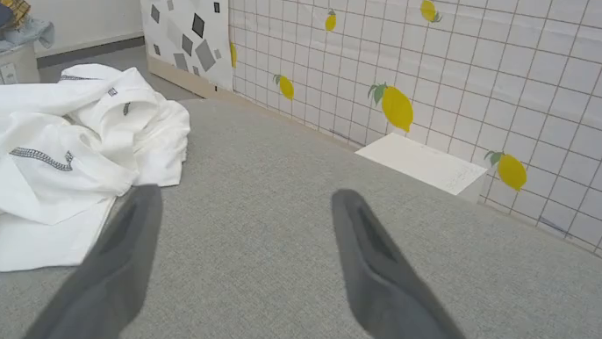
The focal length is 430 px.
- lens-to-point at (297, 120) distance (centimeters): 122.5
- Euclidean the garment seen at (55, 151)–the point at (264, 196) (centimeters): 19.5
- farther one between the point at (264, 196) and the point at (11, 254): point at (264, 196)
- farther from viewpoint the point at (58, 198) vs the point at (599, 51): point at (599, 51)
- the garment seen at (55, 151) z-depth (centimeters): 36.0
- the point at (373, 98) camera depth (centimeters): 104.3
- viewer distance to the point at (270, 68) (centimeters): 123.5
